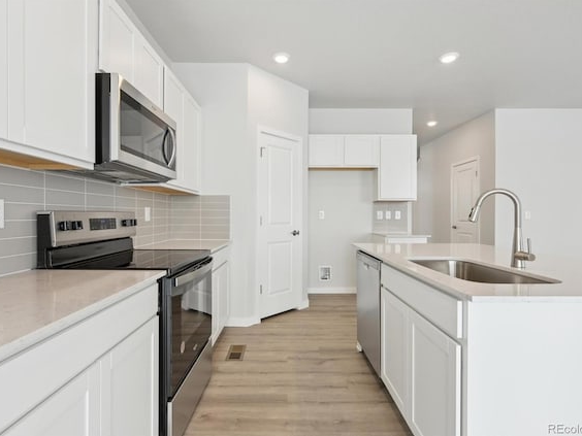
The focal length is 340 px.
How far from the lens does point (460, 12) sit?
102 inches

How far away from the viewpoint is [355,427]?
1786 millimetres

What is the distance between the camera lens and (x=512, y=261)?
5.50 feet

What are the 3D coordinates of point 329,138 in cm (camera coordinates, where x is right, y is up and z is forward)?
(51, 106, 451)

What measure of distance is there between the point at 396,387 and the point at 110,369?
141 cm

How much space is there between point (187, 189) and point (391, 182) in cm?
279

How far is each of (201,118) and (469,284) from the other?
9.56ft

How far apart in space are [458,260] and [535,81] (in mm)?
3212

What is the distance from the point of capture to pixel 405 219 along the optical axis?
4822 millimetres

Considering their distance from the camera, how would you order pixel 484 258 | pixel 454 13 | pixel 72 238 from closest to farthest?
pixel 72 238
pixel 484 258
pixel 454 13

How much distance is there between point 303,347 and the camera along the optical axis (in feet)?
9.26

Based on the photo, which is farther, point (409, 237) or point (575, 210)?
point (575, 210)

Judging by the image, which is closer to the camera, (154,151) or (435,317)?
(435,317)

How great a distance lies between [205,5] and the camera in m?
2.46

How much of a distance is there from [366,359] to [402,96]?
10.8 feet

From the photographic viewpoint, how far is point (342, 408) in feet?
6.41

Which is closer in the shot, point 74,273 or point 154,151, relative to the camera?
point 74,273

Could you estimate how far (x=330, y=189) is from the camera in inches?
193

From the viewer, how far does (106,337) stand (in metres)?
1.01

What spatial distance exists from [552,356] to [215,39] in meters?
3.12

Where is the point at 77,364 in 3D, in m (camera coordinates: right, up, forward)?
(-0.56, -0.38, 0.87)

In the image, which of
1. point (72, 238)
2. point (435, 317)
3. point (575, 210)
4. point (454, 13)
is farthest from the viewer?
point (575, 210)

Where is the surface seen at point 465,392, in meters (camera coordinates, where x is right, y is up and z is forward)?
(0.57, -0.57, 1.12)
